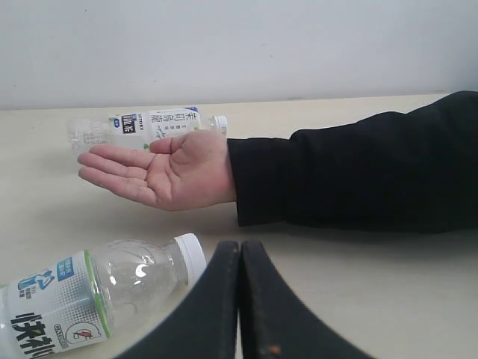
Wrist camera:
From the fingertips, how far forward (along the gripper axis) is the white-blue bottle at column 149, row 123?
0.378 meters.
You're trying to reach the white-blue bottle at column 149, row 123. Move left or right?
Left.
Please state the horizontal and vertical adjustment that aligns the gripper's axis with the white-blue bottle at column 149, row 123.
Left by 0.114 meters and down by 0.046 meters.
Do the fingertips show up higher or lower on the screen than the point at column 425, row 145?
Lower.
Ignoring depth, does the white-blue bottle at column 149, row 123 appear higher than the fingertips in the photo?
Yes.
